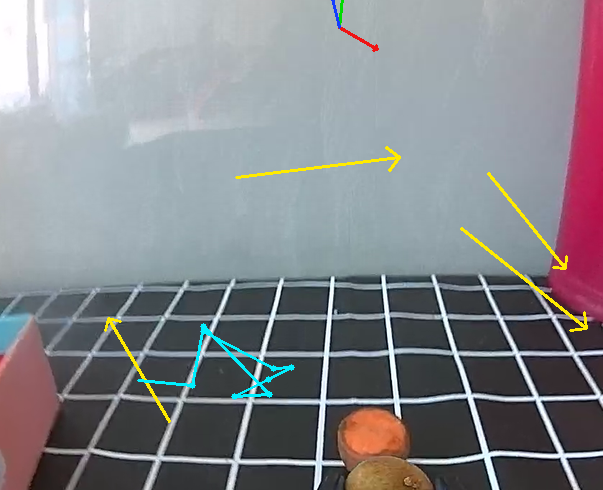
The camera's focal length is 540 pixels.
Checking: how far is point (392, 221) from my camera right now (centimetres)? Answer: 43.8 cm
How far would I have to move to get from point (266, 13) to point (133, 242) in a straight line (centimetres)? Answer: 22.0 cm
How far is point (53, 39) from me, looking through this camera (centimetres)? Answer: 40.8 cm
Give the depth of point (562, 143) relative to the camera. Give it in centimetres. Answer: 40.3 cm
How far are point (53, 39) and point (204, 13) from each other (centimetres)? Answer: 13.6 cm
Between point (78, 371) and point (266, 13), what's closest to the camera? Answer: point (78, 371)
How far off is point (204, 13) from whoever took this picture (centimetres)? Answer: 39.7 cm
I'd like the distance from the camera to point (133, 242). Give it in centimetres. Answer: 46.0 cm
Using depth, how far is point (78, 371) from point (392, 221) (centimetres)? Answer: 26.6 cm
